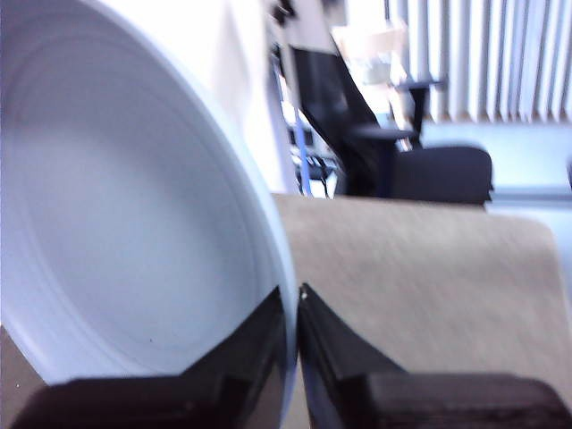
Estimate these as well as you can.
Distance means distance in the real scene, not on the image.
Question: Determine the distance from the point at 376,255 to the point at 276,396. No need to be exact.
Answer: 58 cm

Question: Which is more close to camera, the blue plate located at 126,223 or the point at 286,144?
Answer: the blue plate located at 126,223

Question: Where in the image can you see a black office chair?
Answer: 420,165

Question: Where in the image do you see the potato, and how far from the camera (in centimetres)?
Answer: I don't see the potato anywhere in the frame.

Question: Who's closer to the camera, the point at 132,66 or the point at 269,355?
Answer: the point at 269,355

